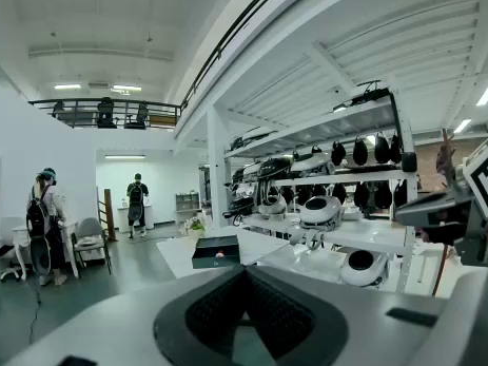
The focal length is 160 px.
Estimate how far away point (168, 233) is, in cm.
405.1
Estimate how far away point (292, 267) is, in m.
1.36
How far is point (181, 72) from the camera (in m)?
4.67
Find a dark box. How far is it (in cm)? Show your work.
Location: (207, 248)
Edge pixels: (193, 254), (238, 250)
Span in pixels = √((238 − 193)² + (254 − 250)²) = 45 px
True span ≈ 25.3 cm
Depth = focal length × true span ÷ span in pixels = 160 × 25.3 ÷ 45 = 90.0 cm
